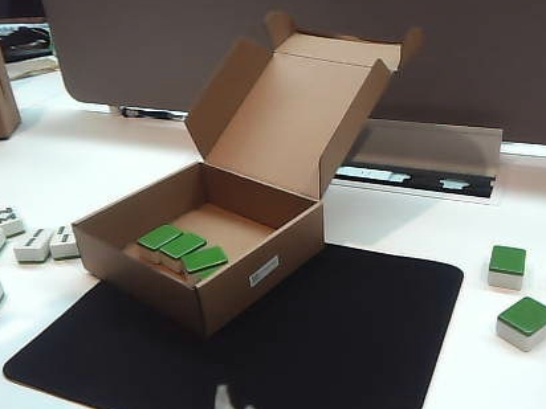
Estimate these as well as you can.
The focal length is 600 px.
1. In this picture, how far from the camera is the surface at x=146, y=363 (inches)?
21.6
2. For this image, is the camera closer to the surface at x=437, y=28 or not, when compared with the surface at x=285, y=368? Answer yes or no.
no
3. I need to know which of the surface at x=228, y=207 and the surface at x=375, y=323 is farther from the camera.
surface at x=228, y=207
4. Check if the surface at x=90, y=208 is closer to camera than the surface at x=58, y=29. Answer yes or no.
yes
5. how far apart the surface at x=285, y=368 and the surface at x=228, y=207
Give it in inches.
11.3
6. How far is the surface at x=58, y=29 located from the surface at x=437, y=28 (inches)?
26.2
